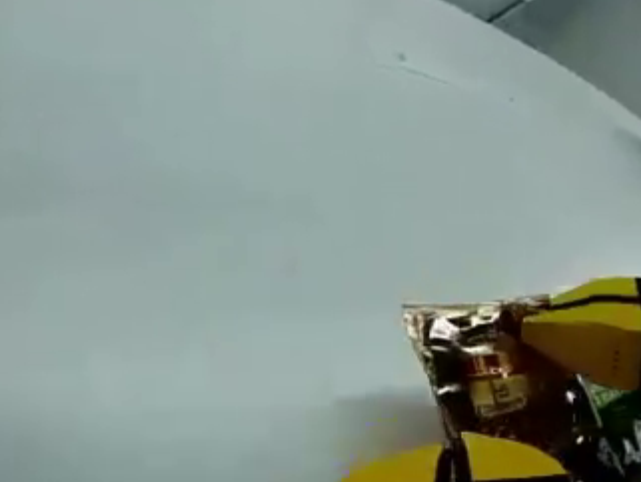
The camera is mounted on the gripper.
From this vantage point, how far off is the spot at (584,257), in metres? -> Maybe 0.298 m.
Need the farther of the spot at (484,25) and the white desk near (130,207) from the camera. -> The spot at (484,25).
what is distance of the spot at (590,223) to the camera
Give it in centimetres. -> 34.8 cm or so.
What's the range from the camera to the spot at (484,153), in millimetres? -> Approximately 357 mm.
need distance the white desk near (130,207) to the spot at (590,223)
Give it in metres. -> Close to 0.385 m.
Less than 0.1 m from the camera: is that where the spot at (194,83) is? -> No.
